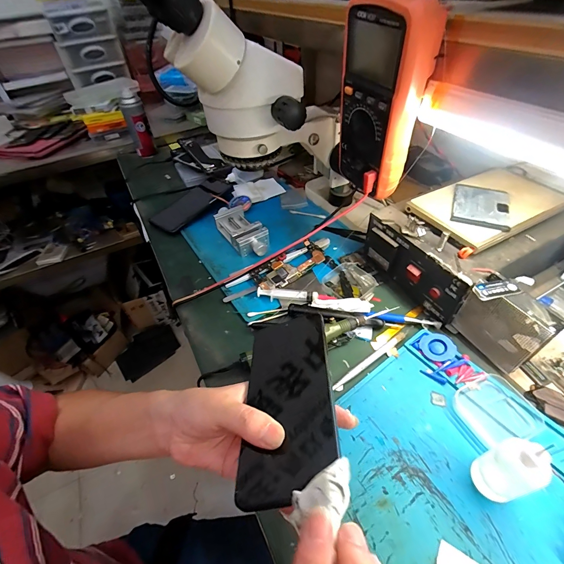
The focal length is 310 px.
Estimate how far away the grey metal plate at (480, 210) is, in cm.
39.4
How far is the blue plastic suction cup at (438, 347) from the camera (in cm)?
36.3
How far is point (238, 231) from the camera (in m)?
0.52
